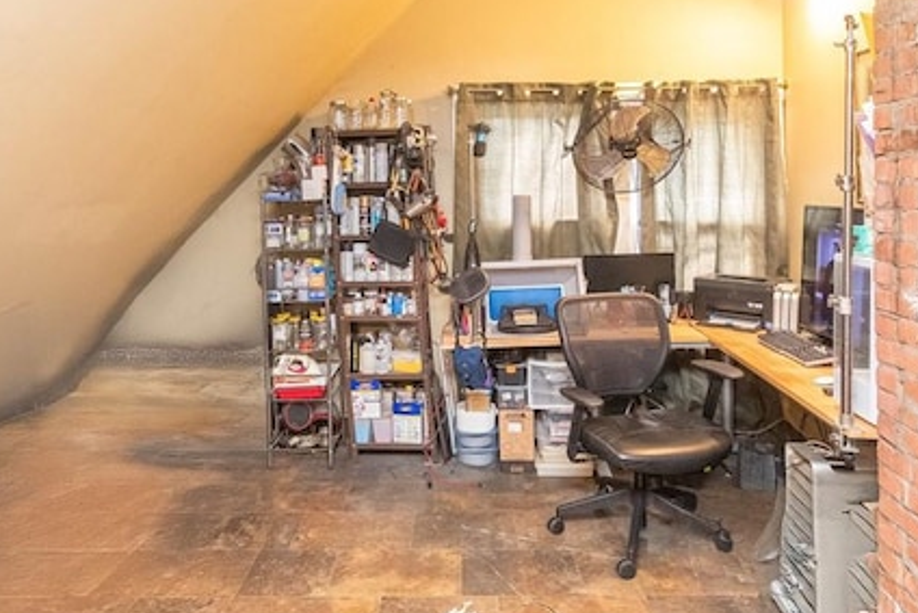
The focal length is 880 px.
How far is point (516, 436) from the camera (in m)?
4.539
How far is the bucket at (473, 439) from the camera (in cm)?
466.0
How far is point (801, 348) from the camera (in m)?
3.693
